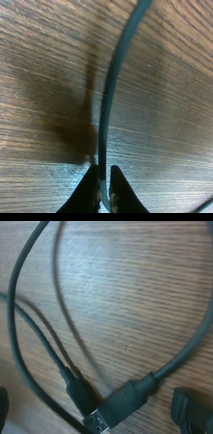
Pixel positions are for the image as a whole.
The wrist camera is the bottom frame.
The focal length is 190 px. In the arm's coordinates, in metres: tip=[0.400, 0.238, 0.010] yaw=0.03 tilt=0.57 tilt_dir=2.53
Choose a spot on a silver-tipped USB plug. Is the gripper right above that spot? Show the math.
Silver-tipped USB plug: at (116, 405)
Where the gripper would land: (111, 381)
Error right in the image ~ 0.007 m
Error up in the image ~ -0.010 m
Image right, in the arm's axes = (cos(yaw), sin(yaw)) = (cos(0.03), sin(0.03)) = (1.000, 0.030)
Image up, in the arm's axes = (-sin(yaw), cos(yaw)) = (-0.030, 1.000)
Move = error right * image right + error up * image up = 0.007 * (1.000, 0.030) + (-0.010) * (-0.030, 1.000) = (0.007, -0.010) m
Target = tip + move = (0.400, 0.238) + (0.007, -0.010) = (0.407, 0.228) m
Distance to move = sqrt(0.007**2 + (-0.010)**2) = 0.012 m
Lined up (within 0.02 m)? 0.012 < 0.02, so yes
